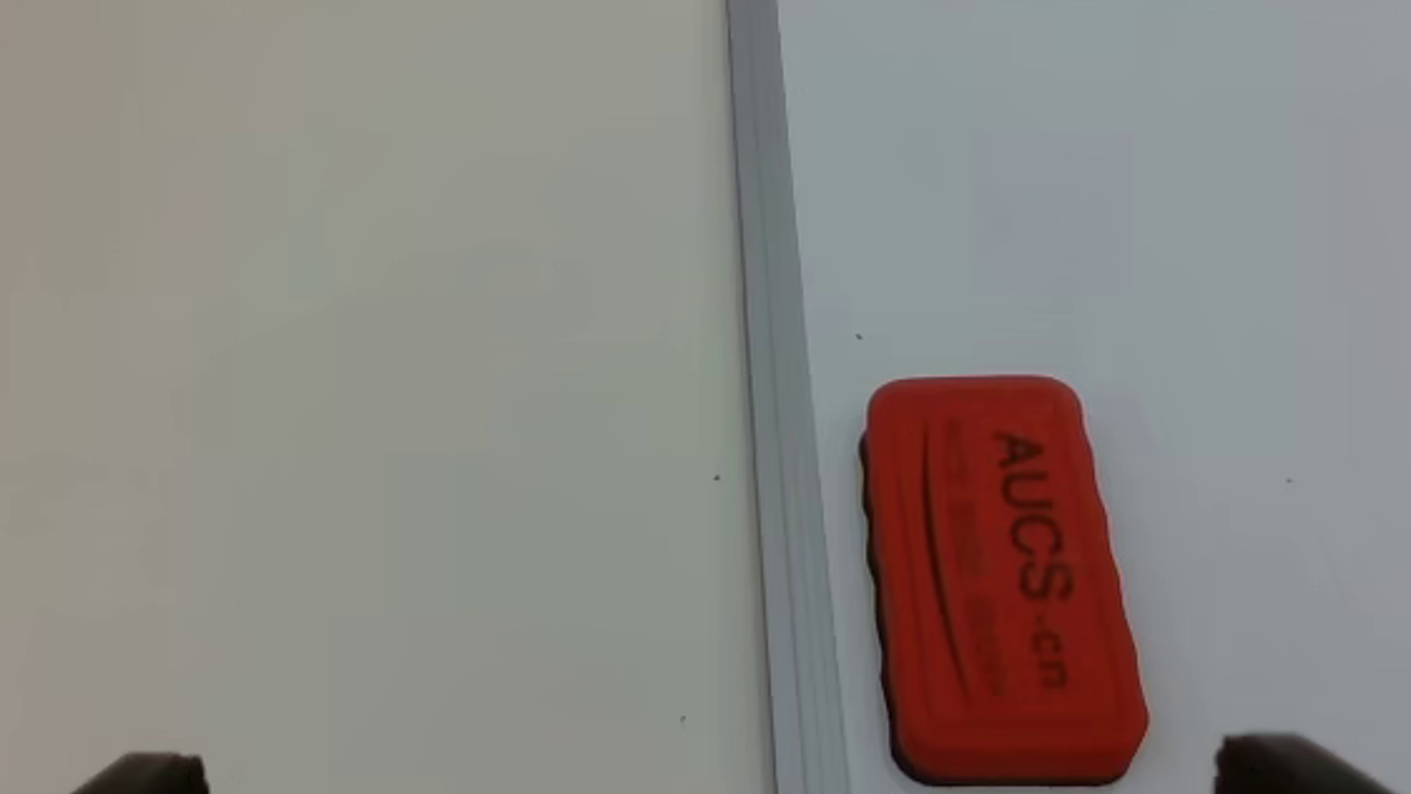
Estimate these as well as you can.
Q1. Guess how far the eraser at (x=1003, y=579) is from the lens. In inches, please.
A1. I'd estimate 14.1 inches.

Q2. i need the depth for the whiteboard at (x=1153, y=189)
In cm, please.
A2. Close to 47.5 centimeters.

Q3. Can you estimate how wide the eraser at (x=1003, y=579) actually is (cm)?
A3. It's about 5.6 centimeters across.

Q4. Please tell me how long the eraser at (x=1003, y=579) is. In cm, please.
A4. 10.5 centimeters end to end.

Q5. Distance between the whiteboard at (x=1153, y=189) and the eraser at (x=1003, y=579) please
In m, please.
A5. Somewhere around 0.176 meters.

